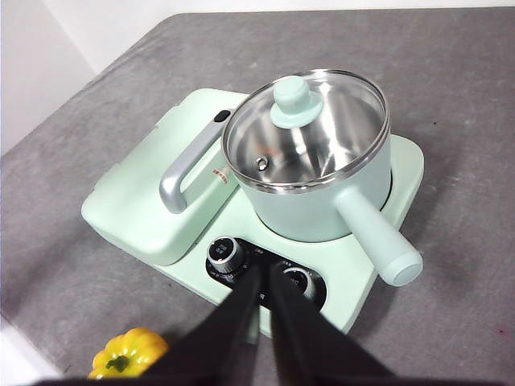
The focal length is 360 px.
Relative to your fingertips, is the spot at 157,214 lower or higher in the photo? The spot at 157,214 is higher in the photo.
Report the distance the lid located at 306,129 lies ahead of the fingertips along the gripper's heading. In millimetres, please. 214 millimetres ahead.
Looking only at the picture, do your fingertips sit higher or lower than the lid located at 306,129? In the picture, the fingertips appear lower than the lid located at 306,129.
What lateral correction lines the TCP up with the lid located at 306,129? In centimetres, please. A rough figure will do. Just about 4 centimetres right.
